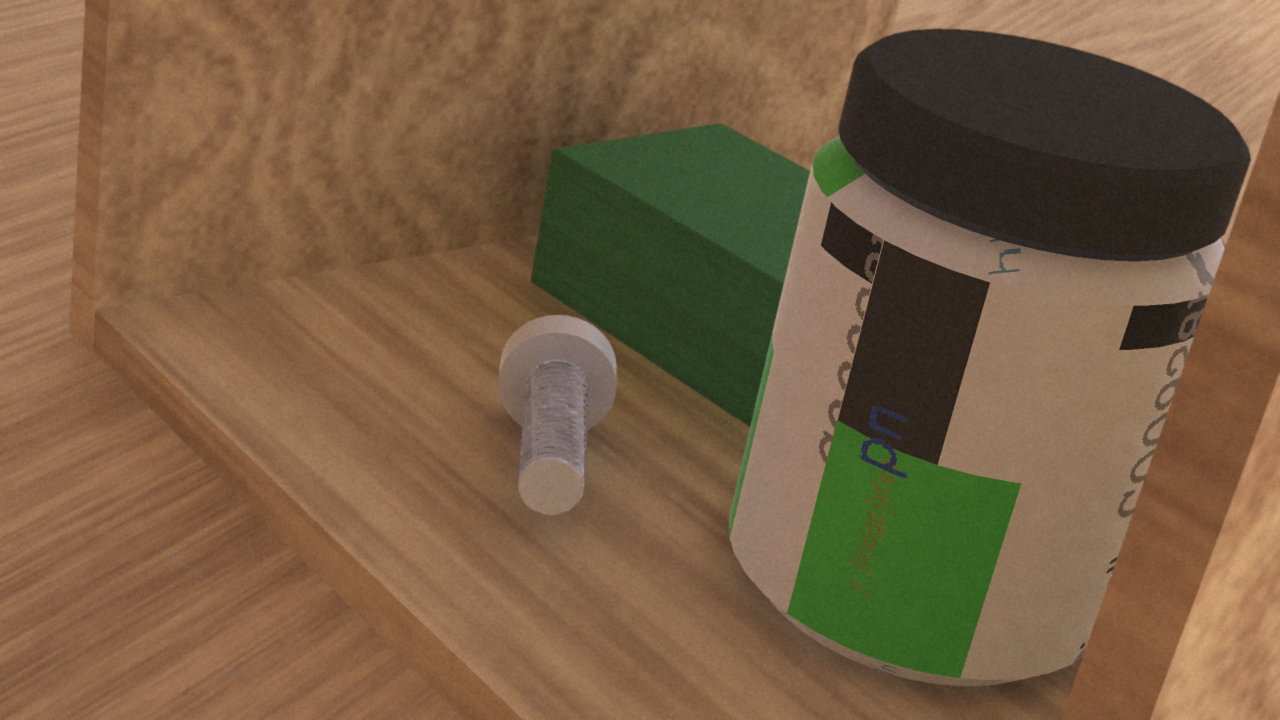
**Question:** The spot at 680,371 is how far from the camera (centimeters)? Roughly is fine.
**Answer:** The camera is separated from the spot at 680,371 by 40 centimeters.

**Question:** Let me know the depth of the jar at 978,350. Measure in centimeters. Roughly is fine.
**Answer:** The camera sees the jar at 978,350 at a depth of 29 centimeters.

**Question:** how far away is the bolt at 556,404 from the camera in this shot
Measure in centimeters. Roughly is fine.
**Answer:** The estimated depth of the bolt at 556,404 from the camera is 35 centimeters.

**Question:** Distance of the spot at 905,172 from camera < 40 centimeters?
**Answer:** yes

